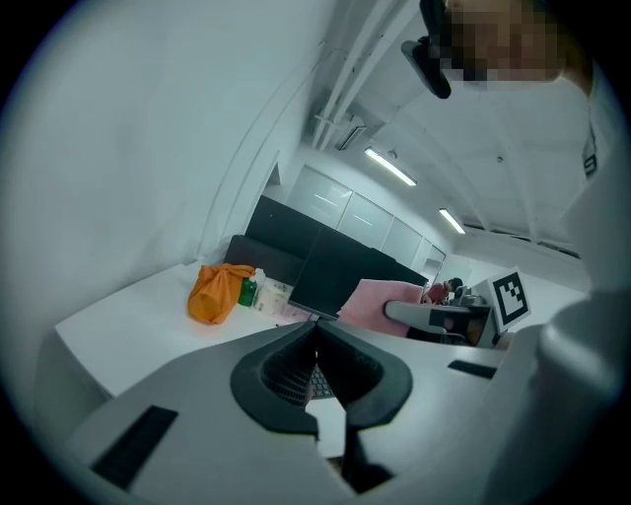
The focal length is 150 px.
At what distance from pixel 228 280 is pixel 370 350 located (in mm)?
526

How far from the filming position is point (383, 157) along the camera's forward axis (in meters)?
2.214

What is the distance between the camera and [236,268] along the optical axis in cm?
49.7

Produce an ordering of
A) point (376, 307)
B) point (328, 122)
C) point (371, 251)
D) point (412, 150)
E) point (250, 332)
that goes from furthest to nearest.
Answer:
point (412, 150) → point (328, 122) → point (371, 251) → point (250, 332) → point (376, 307)

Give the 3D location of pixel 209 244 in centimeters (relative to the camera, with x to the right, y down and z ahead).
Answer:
(-72.1, -5.0, 89.8)

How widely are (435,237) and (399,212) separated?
1600mm

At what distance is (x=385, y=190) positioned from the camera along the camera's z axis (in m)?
3.185

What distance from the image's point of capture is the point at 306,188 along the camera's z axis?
113.95 inches

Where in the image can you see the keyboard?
(313,381)

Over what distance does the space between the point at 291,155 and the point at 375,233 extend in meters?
2.451

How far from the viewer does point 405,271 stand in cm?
57.3

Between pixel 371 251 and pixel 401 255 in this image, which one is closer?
pixel 371 251

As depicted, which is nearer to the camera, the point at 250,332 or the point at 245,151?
the point at 250,332

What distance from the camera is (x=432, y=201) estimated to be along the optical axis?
135.90 inches

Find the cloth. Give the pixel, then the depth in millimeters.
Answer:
[369,303], 197 millimeters

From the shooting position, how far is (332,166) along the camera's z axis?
9.484 ft

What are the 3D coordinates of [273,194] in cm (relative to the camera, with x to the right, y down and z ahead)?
(-81.5, -112.1, 278.7)

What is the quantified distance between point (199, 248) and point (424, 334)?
106.2 centimetres

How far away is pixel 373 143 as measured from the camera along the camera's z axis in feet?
8.996
